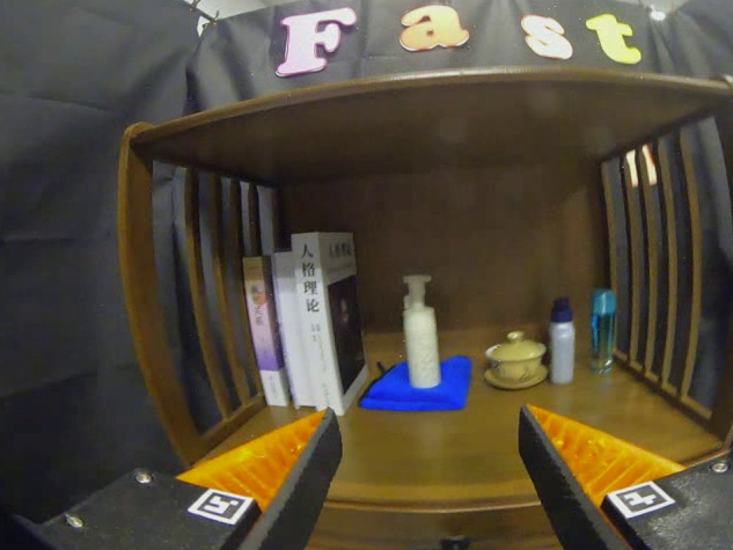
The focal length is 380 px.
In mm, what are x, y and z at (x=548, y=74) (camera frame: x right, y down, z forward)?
(120, -158, 204)

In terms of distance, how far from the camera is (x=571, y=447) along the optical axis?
0.335 ft

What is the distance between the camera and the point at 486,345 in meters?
0.576

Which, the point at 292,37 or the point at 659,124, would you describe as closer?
the point at 659,124

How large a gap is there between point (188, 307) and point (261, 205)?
1.655 feet

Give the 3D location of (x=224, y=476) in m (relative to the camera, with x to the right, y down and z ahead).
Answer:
(-0.046, 0.070, 0.094)

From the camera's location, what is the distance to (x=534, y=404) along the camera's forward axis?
0.411 m

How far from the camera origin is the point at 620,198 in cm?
46.3

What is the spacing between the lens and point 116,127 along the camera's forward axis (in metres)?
0.755

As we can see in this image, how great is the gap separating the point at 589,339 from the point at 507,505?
0.384 m

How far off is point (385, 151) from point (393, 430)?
37.0 centimetres

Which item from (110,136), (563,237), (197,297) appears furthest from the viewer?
(110,136)

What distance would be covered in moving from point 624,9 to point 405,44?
0.704 meters

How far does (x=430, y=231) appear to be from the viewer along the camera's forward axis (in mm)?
571

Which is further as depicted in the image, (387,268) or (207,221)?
(387,268)

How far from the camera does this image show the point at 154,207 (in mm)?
833

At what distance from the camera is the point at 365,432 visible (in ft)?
1.343

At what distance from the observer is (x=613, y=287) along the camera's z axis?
482mm

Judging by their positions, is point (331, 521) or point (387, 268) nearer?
point (331, 521)

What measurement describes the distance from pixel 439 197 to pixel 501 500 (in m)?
0.473

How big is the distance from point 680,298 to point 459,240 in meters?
0.336

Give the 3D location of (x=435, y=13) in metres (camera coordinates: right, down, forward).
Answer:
(0.155, -0.793, 0.763)

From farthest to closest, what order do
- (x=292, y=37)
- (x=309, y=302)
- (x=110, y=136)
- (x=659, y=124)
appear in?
1. (x=292, y=37)
2. (x=110, y=136)
3. (x=309, y=302)
4. (x=659, y=124)
